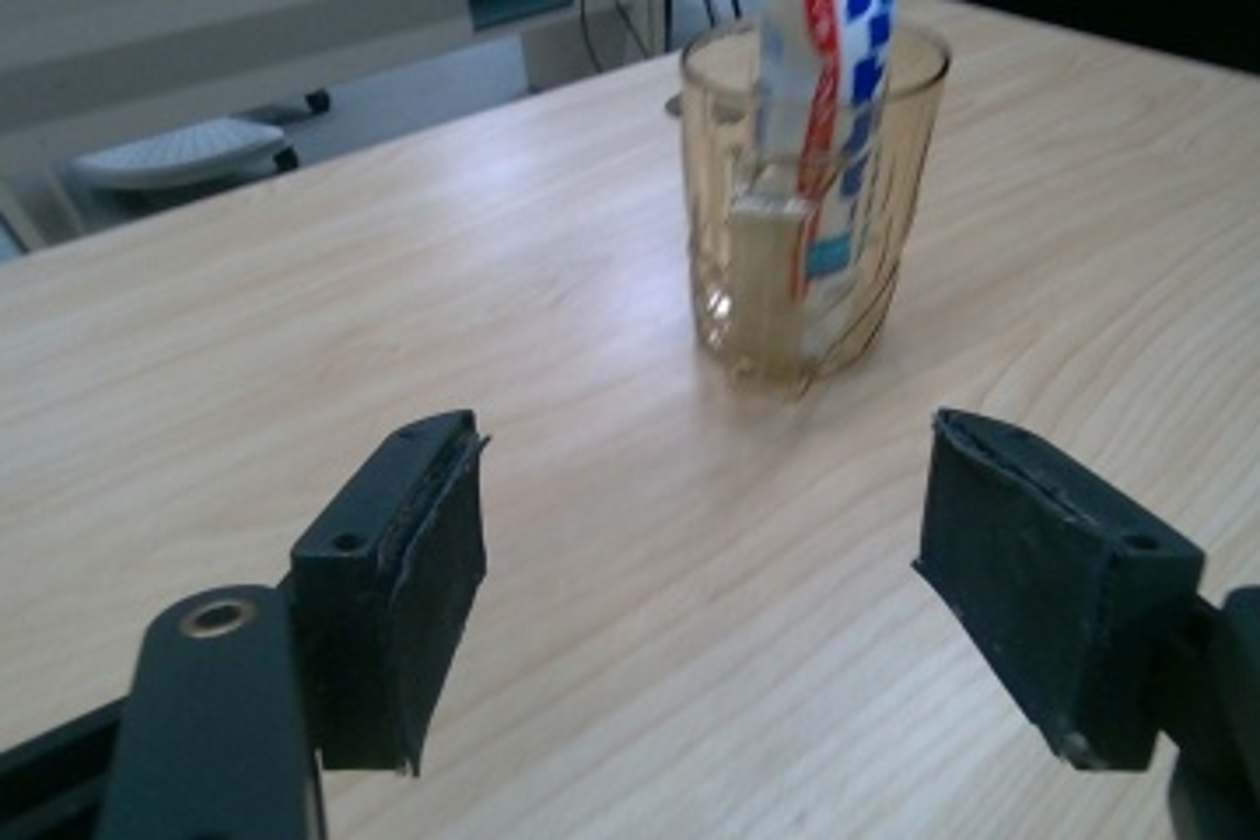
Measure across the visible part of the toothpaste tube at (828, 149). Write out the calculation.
Real size ≈ 2.9 cm
Edges: (760, 147), (868, 151)
Size in the image = sqrt((868 - 760)^2 + (151 - 147)^2) = 108 px
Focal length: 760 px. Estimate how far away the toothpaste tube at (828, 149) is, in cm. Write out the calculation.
Distance = focal length * real size / size in the image = 760 * 2.9 / 108 = 20.4 cm
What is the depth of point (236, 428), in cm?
27.0
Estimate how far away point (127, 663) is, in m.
0.206
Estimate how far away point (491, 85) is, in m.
2.156
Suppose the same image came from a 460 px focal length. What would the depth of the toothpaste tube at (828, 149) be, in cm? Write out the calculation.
Distance = focal length * real size / size in the image = 460 * 2.9 / 108 = 12.4 cm
